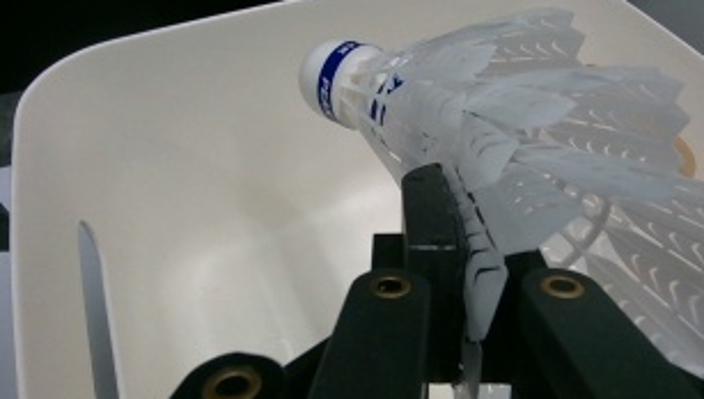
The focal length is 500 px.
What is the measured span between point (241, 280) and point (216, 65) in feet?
0.415

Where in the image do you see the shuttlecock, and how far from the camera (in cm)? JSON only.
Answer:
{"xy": [459, 120], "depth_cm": 10.2}

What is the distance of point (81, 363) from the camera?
0.158m

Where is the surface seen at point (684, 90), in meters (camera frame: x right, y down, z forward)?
(0.148, -0.049, 0.205)

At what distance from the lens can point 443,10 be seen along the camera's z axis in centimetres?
25.4

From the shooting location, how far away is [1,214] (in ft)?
0.572

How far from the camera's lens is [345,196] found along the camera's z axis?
1.060 feet

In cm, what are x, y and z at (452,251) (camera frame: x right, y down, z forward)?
(1.6, 0.8, 7.7)

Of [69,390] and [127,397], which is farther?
[127,397]

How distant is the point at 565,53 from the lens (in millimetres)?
145

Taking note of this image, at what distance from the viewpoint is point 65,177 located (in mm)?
195

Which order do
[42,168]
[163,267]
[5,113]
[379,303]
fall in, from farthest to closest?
[5,113]
[163,267]
[42,168]
[379,303]

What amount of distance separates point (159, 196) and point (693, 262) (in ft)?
0.765

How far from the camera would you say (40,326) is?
0.142 meters

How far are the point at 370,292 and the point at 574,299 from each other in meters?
0.028

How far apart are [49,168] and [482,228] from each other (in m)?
0.164

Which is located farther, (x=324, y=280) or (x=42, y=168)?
(x=324, y=280)

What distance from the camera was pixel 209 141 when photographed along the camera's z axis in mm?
256
